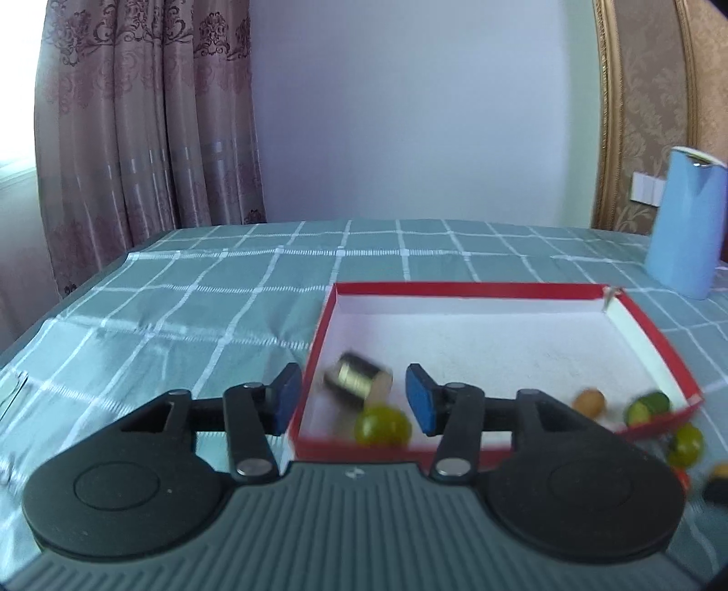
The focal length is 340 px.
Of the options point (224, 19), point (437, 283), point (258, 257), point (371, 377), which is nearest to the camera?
point (371, 377)

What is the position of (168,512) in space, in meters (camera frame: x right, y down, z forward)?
(-0.032, 0.039, 0.043)

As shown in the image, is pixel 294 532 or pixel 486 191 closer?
pixel 294 532

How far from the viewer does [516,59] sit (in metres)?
0.788

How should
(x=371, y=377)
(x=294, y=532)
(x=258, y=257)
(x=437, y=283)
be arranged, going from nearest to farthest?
(x=294, y=532) < (x=371, y=377) < (x=437, y=283) < (x=258, y=257)

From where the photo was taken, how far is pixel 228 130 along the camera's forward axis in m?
1.080

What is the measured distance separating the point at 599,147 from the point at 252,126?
1.196 m

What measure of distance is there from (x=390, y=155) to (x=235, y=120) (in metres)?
0.597

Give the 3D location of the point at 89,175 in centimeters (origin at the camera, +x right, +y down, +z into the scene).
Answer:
(-66.8, -28.6, 62.6)

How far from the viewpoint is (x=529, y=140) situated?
89.3cm

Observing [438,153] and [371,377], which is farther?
[438,153]

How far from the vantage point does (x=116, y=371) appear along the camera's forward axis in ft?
0.817

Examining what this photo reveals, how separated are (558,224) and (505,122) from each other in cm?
37.8

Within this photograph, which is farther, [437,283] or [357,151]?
[357,151]

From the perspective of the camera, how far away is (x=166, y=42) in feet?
2.176

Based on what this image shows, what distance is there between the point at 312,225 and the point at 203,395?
0.427 meters

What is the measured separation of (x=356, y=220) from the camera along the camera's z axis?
2.046 ft

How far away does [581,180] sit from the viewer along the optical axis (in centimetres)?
87.6

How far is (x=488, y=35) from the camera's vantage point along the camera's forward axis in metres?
0.780

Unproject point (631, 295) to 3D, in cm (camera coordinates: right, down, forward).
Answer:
(37.5, 0.9, 34.6)

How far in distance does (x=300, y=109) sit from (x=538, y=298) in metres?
1.075

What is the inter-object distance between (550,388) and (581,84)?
1.040 m

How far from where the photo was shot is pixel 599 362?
0.801ft
